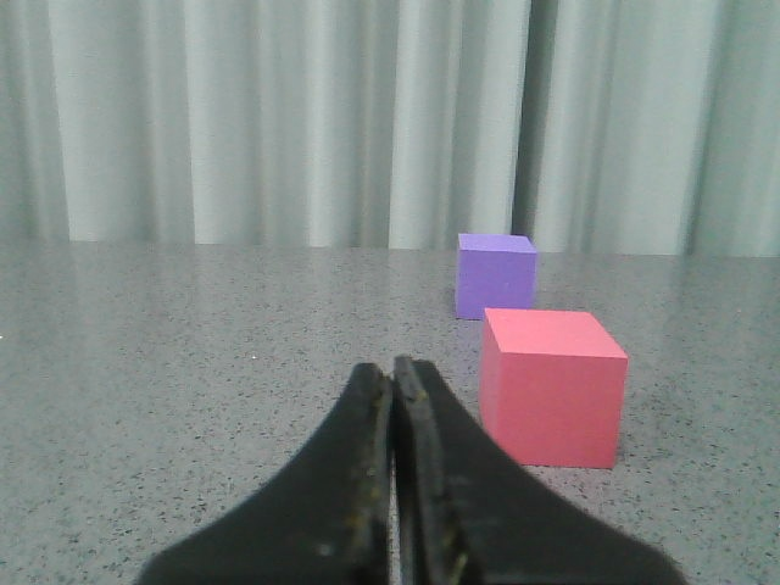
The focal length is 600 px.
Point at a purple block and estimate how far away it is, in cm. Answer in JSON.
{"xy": [496, 276], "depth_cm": 48.1}
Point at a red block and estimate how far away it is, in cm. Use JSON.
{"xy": [549, 385], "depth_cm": 28.7}
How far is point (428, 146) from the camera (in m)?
0.698
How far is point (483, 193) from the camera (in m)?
0.718
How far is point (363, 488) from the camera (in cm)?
6.8
